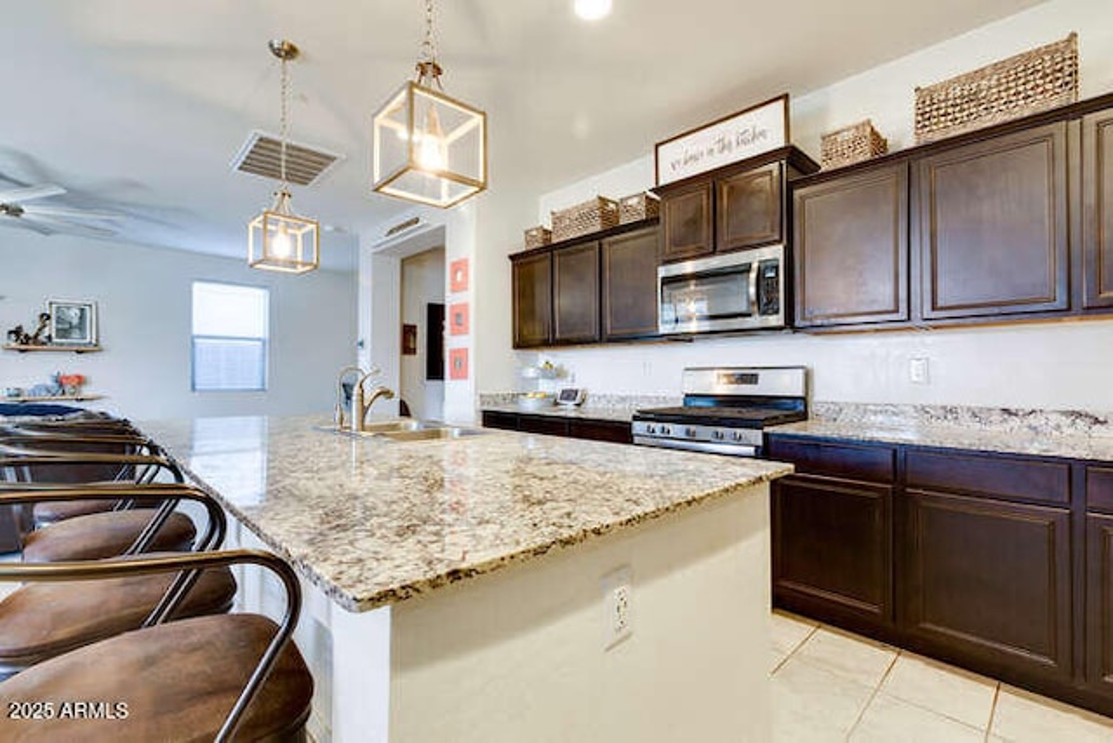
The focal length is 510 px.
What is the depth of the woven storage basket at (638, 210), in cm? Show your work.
Endpoints: (617, 211), (659, 203)
True span ≈ 29.4 cm
Apparent span = √((659 − 617)² + (211 − 203)²) = 43 px
Distance from the camera = focal length × true span ÷ apparent span = 510 × 29.4 ÷ 43 = 348.7 cm
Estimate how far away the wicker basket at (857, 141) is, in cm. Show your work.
Endpoints: (819, 163), (887, 140)
True span ≈ 35.2 cm
Apparent span = √((887 − 819)² + (163 − 140)²) = 72 px
Distance from the camera = focal length × true span ÷ apparent span = 510 × 35.2 ÷ 72 = 249.3 cm
